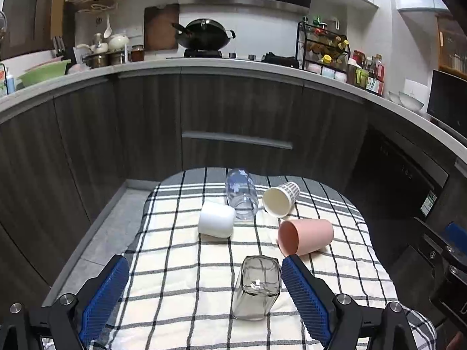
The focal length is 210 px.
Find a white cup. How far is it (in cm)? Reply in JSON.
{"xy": [217, 220], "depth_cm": 37.8}
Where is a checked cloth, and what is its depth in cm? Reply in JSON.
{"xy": [174, 342], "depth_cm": 24.3}
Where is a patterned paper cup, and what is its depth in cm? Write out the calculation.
Position in the image: (281, 198)
Opposite edges: (264, 191), (295, 204)
Size in the image = √((295 − 264)² + (204 − 191)²) = 34 px
Real size ≈ 7.7 cm
Depth = focal length × real size ÷ size in the image = 210 × 7.7 ÷ 34 = 47.6 cm
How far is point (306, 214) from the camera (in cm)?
47.7
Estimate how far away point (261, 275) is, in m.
0.251
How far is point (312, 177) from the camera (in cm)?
107.0
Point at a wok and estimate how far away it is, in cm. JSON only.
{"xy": [204, 35], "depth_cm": 84.3}
